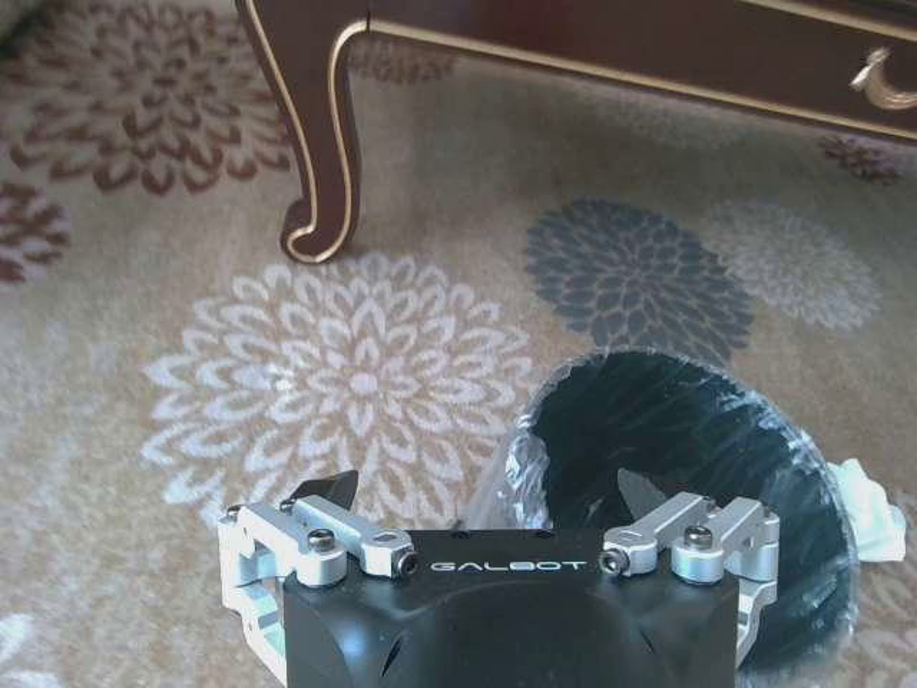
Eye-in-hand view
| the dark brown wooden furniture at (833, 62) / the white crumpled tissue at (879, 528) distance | 50.5 centimeters |
